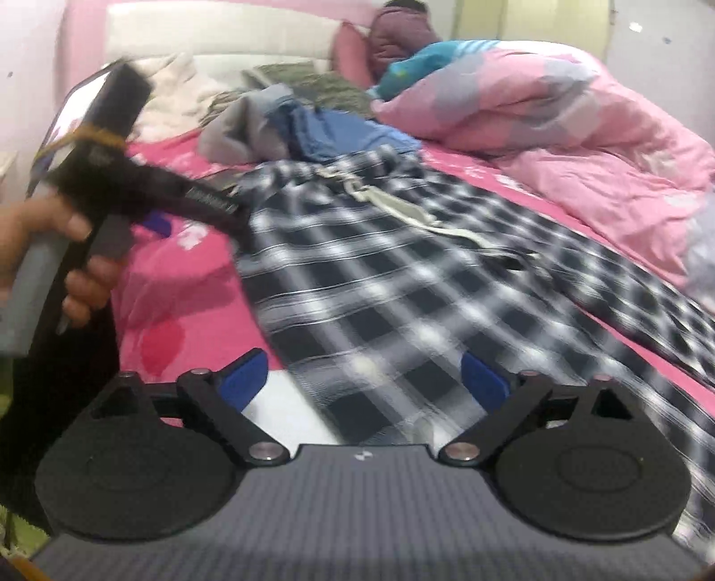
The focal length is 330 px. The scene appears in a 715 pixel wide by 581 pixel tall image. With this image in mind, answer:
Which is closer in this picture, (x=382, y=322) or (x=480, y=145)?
(x=382, y=322)

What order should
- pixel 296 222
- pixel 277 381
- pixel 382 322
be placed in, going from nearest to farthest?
pixel 277 381 < pixel 382 322 < pixel 296 222

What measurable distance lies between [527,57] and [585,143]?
26.9 centimetres

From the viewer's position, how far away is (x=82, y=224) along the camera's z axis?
0.149 metres

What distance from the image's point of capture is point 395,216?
1.377ft

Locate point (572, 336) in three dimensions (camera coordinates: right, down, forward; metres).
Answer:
(0.195, 0.048, 0.265)

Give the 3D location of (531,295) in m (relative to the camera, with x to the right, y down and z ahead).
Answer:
(0.171, 0.010, 0.312)

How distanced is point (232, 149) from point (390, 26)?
3.880 feet

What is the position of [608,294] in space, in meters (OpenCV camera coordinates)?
(0.313, 0.012, 0.343)

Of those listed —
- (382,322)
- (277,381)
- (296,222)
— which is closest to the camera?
(277,381)

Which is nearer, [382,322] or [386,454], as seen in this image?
[386,454]

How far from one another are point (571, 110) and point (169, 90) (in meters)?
1.038

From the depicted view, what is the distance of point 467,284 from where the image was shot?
31.3 centimetres

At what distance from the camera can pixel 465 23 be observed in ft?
5.555

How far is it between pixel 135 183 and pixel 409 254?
262 mm

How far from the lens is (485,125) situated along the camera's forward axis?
0.711 metres

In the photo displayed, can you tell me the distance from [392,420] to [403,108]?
898 mm

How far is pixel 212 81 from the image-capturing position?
0.855 metres

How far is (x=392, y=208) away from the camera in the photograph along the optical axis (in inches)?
17.18

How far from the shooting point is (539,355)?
24.1 centimetres

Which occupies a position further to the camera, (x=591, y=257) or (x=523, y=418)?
(x=591, y=257)

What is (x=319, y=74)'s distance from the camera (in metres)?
1.114

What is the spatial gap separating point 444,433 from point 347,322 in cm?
10.9
